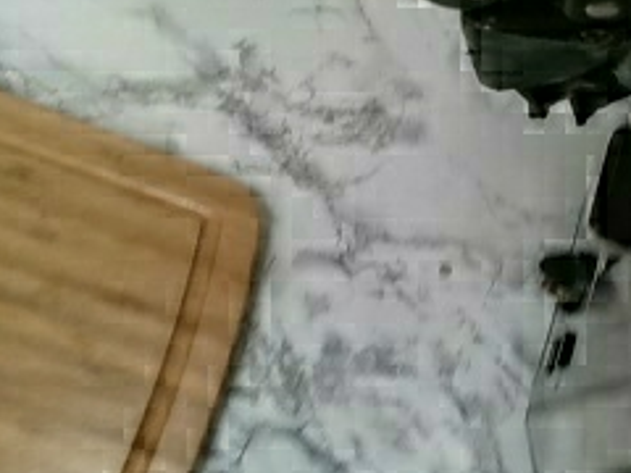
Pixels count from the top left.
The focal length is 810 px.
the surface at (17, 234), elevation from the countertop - 1.9 cm
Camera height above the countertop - 37.5 cm
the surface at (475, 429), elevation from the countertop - 0.0 cm
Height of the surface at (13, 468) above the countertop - 1.9 cm
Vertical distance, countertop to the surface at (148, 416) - 1.9 cm
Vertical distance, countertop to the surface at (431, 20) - 0.0 cm
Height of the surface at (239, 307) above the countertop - 1.9 cm
